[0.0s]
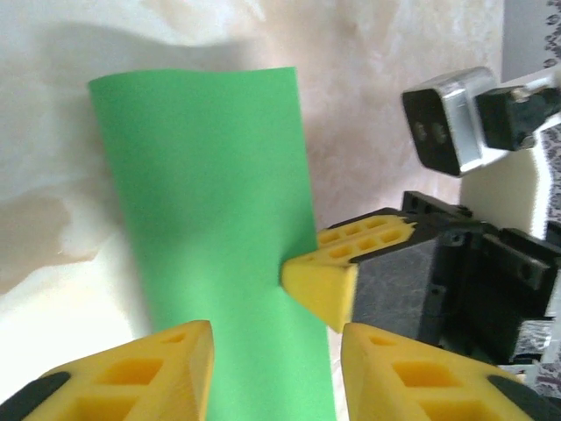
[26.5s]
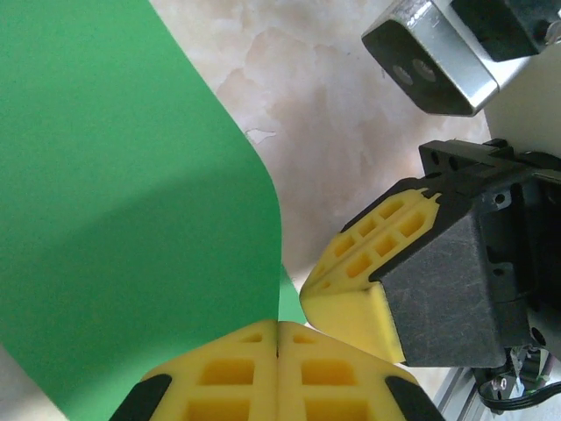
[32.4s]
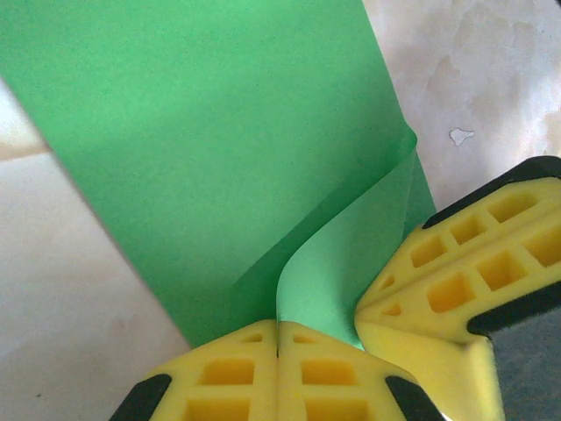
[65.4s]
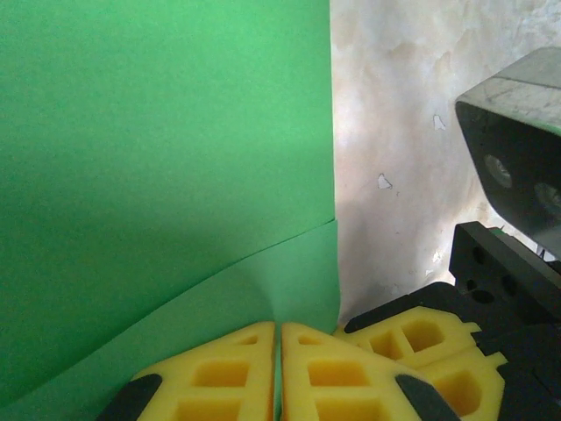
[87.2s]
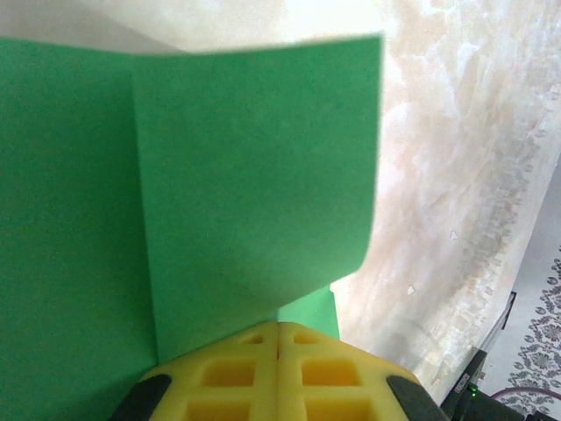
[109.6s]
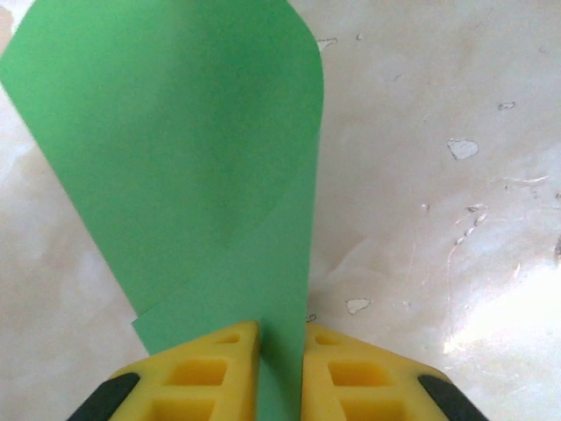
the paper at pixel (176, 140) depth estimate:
5 in
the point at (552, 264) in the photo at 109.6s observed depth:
4 in
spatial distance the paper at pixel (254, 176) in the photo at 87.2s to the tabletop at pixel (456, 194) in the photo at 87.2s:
6 in
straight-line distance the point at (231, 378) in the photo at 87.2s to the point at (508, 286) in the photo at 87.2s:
22 in
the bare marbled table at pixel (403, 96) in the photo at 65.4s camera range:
5 in
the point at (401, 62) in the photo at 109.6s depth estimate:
4 in
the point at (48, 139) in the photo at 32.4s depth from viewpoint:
3 in
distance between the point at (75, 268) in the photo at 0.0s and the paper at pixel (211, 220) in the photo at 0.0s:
2 in
